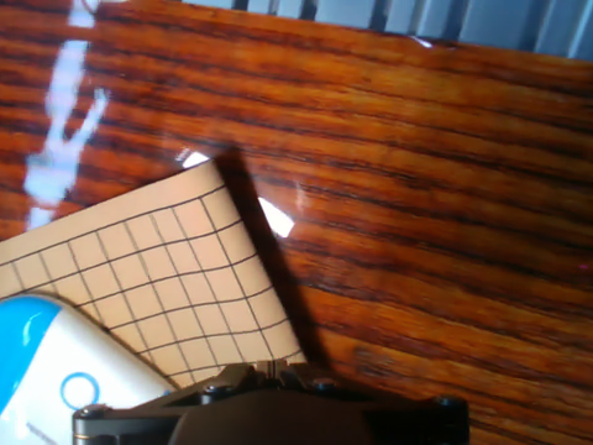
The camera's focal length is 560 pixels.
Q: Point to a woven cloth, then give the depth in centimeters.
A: I don't see the woven cloth anywhere in the frame.
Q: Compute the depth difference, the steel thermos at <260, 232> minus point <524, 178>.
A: I can't spot any steel thermos.
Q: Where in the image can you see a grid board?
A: <153, 292>
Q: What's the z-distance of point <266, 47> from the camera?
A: 31.6 centimeters
